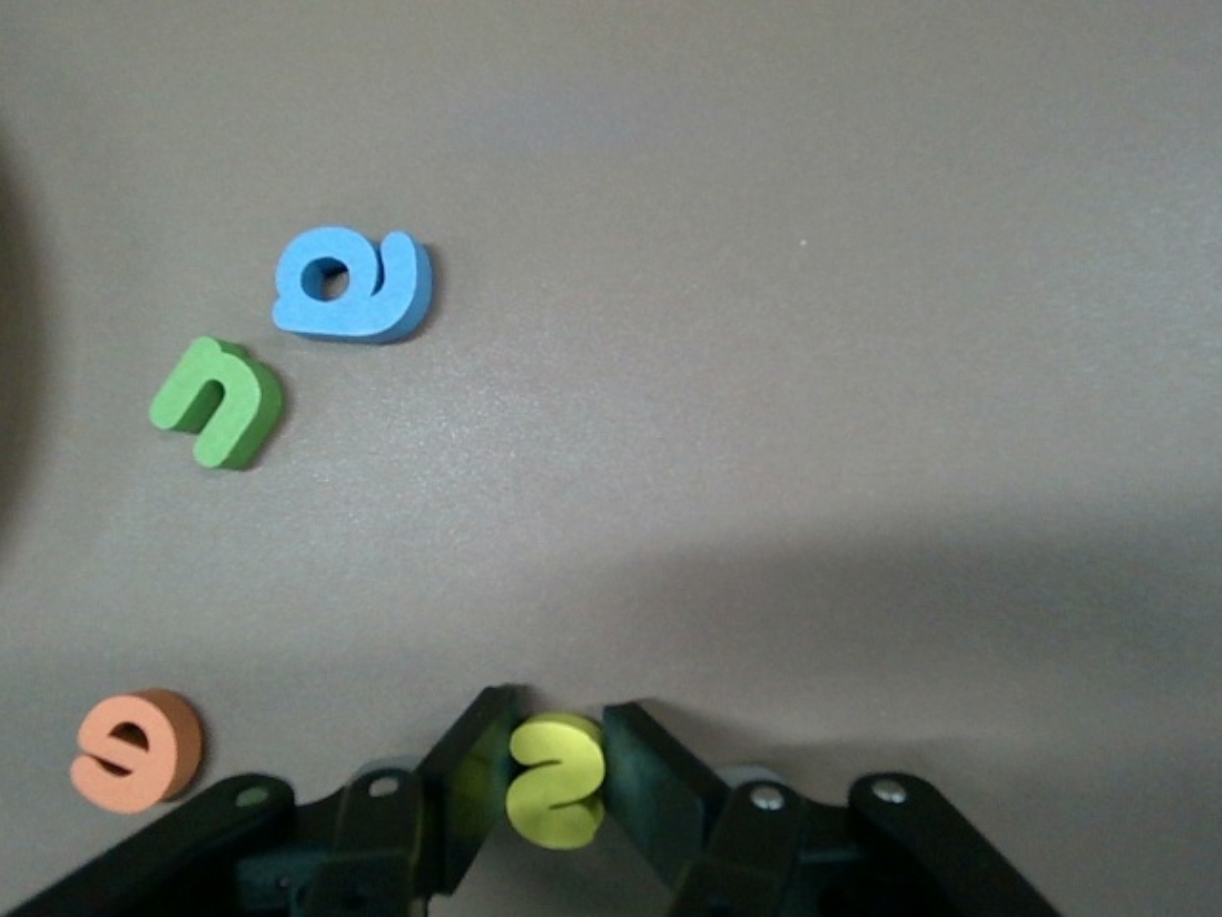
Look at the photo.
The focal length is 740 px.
Question: What's the depth to the orange letter at pixel x=136, y=746? Give it in metres.
Answer: 0.163 m from the camera.

Question: how wide would u say the orange letter at pixel x=136, y=746 is
Give it in metres.
Answer: 0.029 m wide.

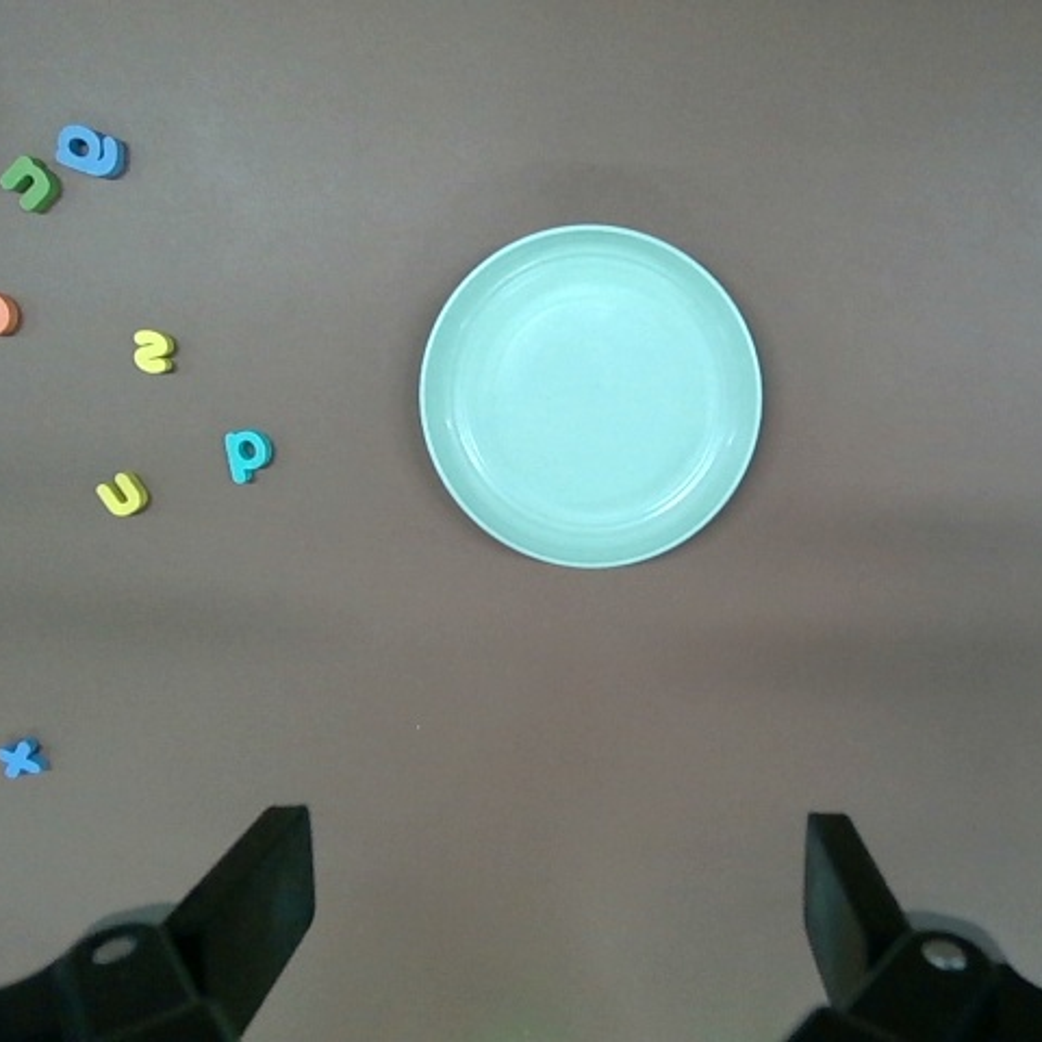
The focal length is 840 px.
Question: What's the depth to the green plate at pixel x=591, y=396? Give it in metres.
Answer: 0.509 m from the camera.

Question: how wide would u say the green plate at pixel x=591, y=396 is
Give it in metres.
Answer: 0.200 m wide.

